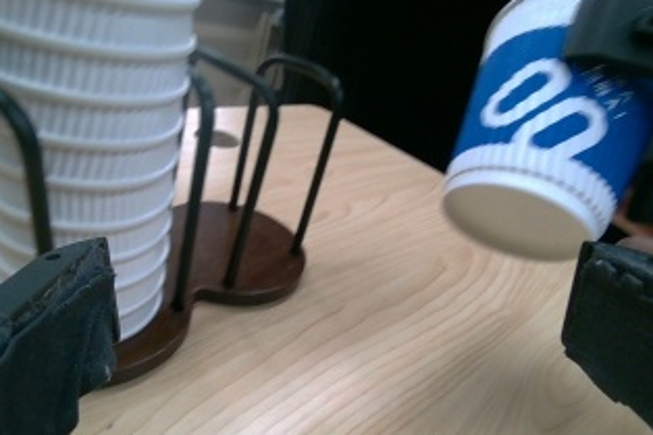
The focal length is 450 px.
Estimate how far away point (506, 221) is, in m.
0.172
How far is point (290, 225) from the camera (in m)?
0.372
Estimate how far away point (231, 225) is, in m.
0.326
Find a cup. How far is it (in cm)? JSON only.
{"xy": [560, 117], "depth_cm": 15.3}
